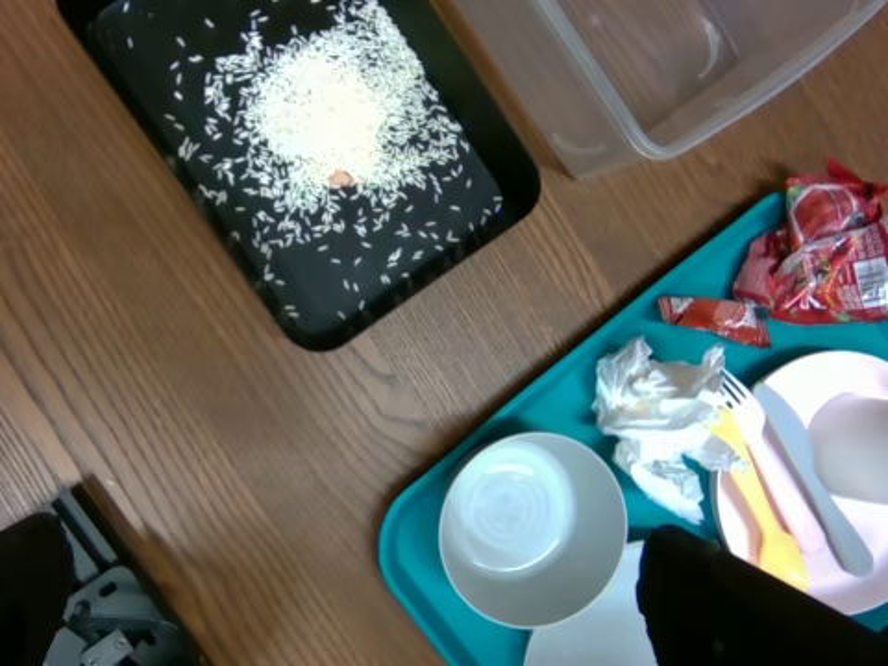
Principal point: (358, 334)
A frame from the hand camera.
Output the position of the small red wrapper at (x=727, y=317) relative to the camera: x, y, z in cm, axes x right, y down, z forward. (25.2, -1.2, 40.5)
